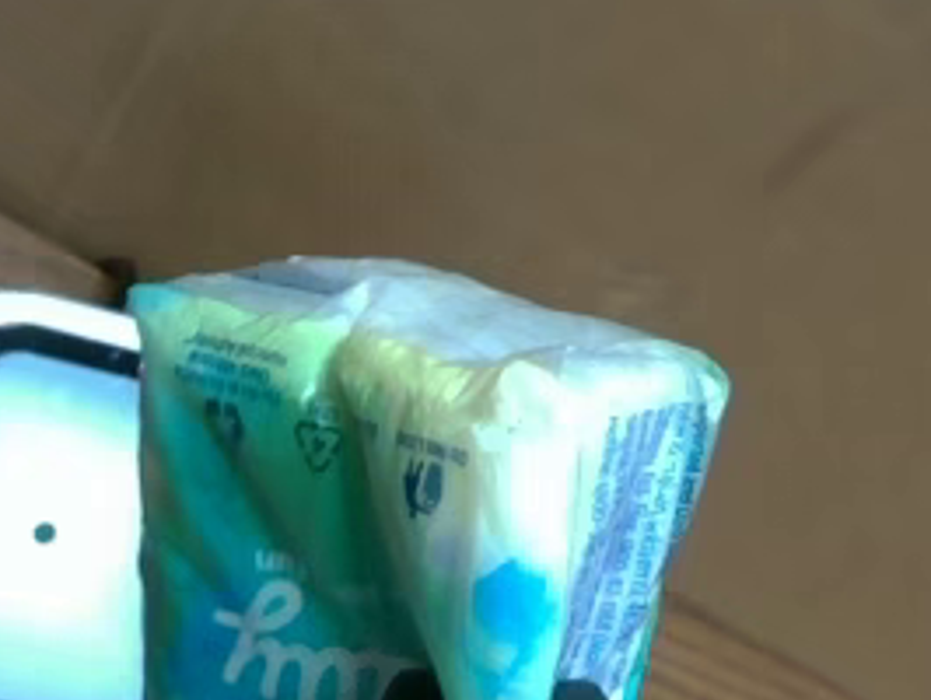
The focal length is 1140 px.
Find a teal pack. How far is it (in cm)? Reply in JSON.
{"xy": [425, 446], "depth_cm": 8.2}
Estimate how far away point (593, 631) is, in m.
0.092
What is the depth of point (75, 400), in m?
0.247
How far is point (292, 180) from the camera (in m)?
0.323
